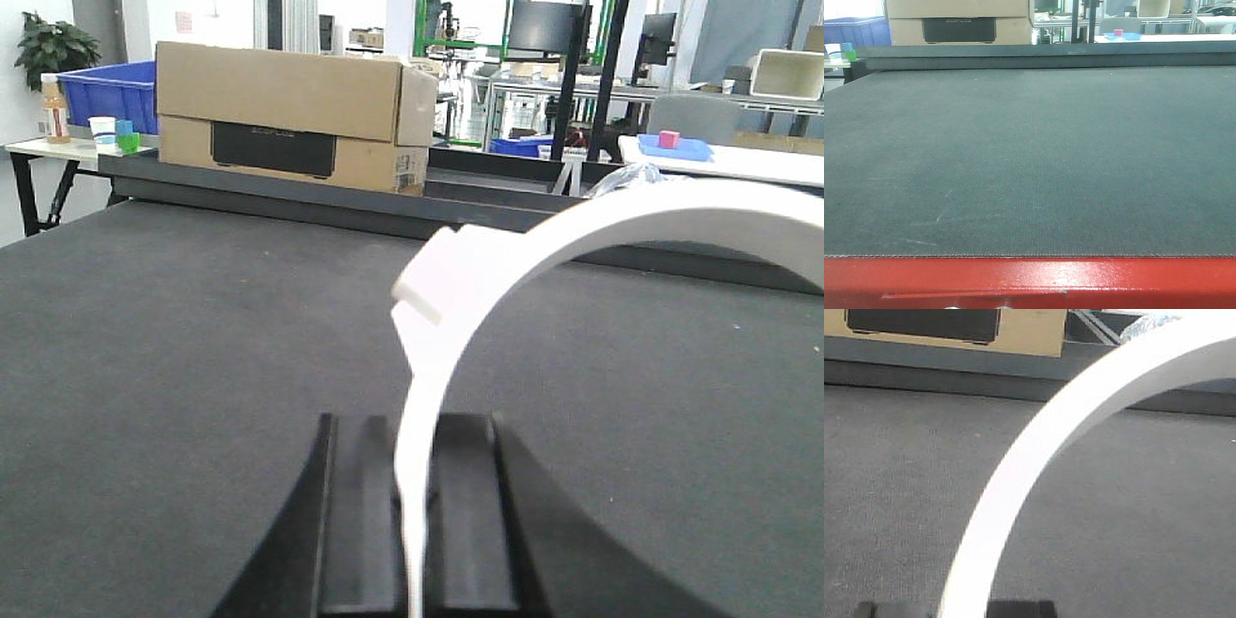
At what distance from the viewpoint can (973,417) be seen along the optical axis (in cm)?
94.0

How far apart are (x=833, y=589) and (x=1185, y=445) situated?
23.85 inches

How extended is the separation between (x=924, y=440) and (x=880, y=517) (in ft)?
0.70

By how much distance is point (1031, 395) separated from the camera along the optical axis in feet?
3.42

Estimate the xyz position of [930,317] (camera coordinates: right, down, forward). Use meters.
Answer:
(-0.155, -0.227, 0.988)

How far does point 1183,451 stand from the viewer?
947 mm

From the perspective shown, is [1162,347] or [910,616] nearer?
[910,616]

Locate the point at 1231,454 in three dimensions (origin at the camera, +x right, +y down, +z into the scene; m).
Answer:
(0.282, -0.012, 0.964)

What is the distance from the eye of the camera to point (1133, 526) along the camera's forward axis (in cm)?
71.9

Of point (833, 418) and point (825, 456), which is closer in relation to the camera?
point (825, 456)

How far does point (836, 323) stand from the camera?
962mm

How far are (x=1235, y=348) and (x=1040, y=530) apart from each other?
545mm

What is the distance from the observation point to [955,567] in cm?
10.6

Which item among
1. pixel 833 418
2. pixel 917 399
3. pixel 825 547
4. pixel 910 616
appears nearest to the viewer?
pixel 910 616

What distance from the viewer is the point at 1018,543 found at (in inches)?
25.18

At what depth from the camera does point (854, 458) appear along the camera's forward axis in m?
0.76

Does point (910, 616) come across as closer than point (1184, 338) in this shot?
Yes

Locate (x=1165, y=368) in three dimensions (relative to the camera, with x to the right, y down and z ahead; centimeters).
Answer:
(2.5, -1.8, 12.8)

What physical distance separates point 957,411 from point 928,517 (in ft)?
1.08

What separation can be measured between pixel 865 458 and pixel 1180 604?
39.1 centimetres

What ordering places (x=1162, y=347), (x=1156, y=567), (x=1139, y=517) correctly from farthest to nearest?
(x=1139, y=517) → (x=1156, y=567) → (x=1162, y=347)

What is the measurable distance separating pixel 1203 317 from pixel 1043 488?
63.2 centimetres

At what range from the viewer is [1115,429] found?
3.241ft
